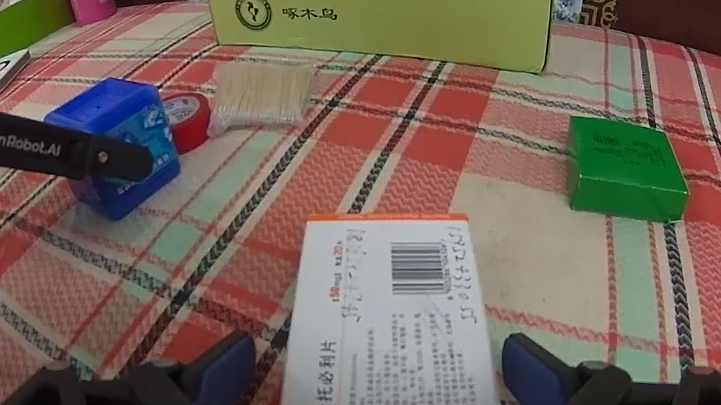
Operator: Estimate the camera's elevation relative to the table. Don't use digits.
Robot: Six inches
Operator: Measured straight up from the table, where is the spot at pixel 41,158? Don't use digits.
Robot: Three inches
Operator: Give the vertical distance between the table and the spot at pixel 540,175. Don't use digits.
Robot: Zero inches
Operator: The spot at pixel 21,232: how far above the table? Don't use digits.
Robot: Zero inches
